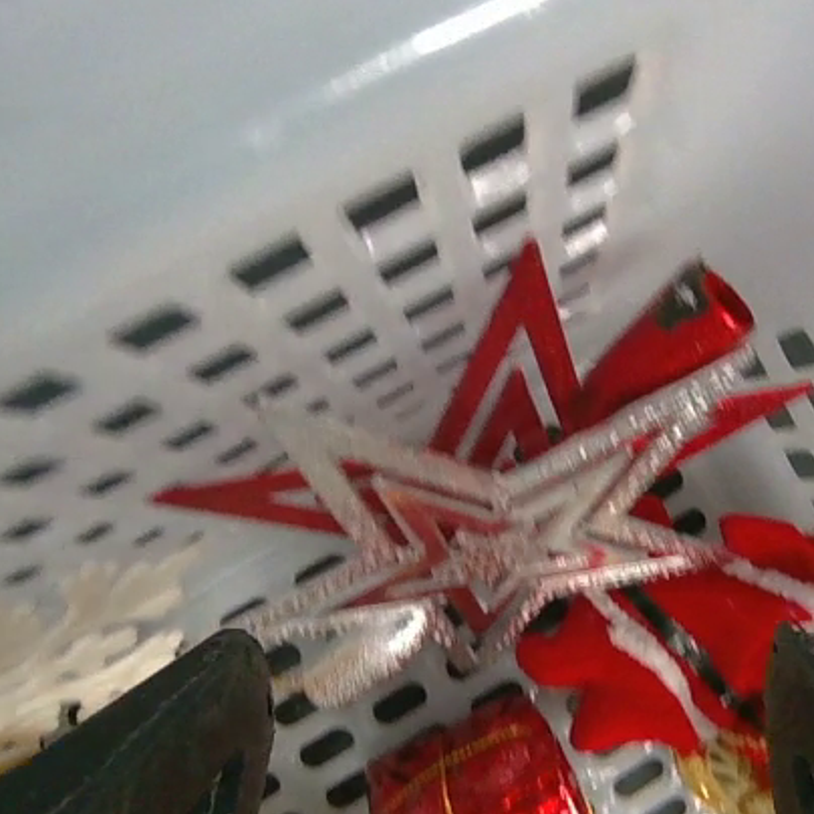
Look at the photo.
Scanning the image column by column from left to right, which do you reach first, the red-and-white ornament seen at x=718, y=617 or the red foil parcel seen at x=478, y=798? the red foil parcel
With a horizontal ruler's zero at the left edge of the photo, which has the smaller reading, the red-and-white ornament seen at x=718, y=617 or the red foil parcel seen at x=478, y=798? the red foil parcel
